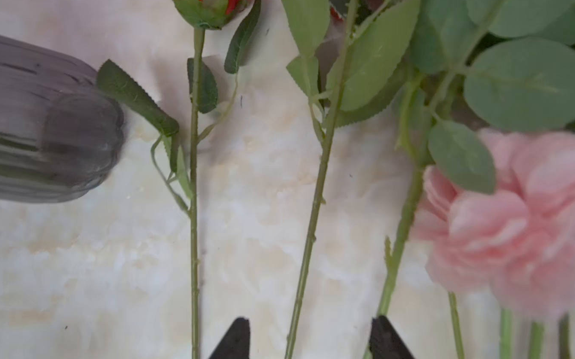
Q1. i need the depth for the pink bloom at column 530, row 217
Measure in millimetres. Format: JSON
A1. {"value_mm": 94}

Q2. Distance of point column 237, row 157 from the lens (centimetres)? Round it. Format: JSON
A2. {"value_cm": 20}

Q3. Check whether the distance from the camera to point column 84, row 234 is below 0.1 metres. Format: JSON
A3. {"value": false}

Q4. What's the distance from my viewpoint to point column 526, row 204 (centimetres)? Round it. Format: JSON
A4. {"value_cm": 10}

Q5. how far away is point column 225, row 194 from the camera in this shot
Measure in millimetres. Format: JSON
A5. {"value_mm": 199}

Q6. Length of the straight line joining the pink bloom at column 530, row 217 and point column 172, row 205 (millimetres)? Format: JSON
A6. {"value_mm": 204}

